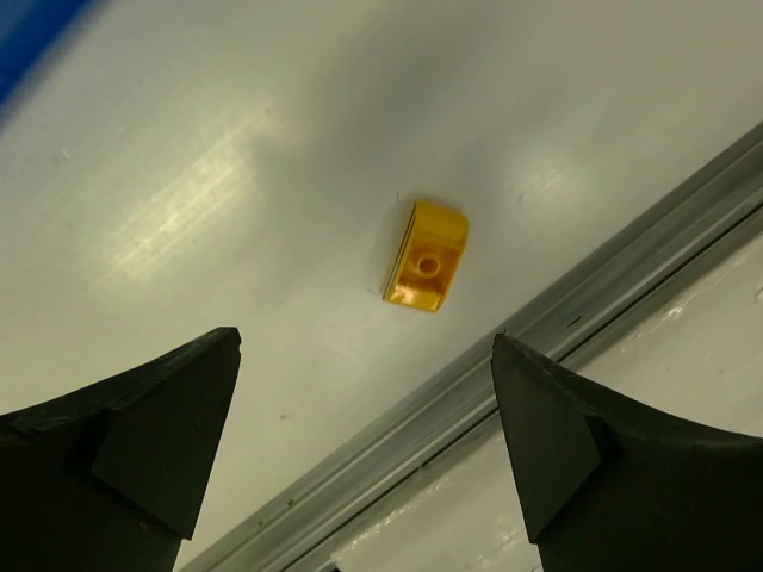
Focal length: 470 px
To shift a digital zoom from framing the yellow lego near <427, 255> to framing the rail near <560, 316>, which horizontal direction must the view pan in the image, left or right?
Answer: right
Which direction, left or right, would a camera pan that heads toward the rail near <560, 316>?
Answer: right
